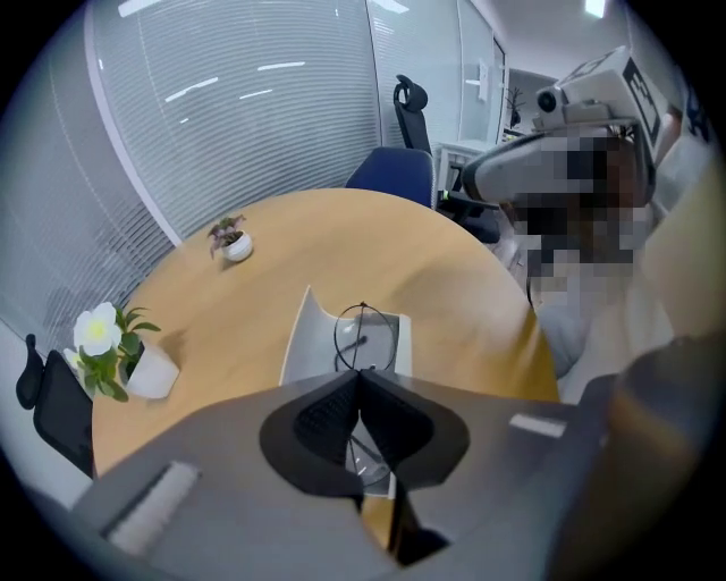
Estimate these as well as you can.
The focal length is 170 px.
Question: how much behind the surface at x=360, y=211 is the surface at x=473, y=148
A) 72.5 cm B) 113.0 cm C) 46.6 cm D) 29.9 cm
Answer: A

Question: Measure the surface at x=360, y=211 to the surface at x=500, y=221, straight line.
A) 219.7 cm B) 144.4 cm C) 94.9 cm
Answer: A

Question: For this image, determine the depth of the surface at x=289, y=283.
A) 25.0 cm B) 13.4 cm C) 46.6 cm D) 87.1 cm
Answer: A

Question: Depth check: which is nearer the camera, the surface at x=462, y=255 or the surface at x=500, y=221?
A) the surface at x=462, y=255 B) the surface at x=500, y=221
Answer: A

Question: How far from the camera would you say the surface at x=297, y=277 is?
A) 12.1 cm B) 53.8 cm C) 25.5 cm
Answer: C

